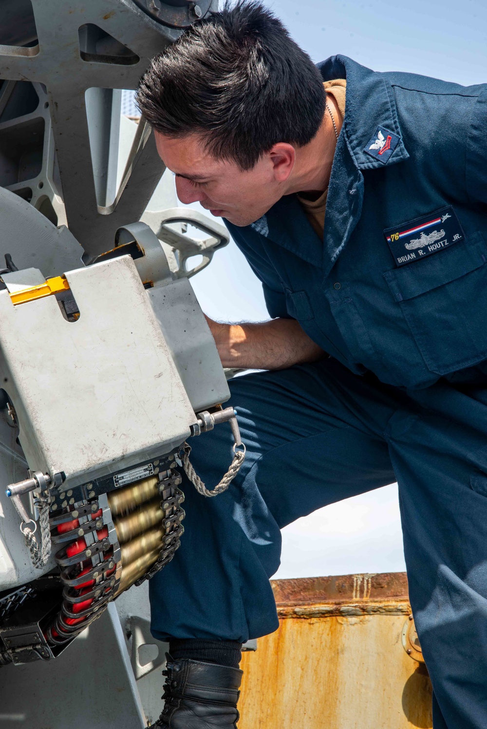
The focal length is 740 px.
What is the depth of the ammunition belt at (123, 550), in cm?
136.3
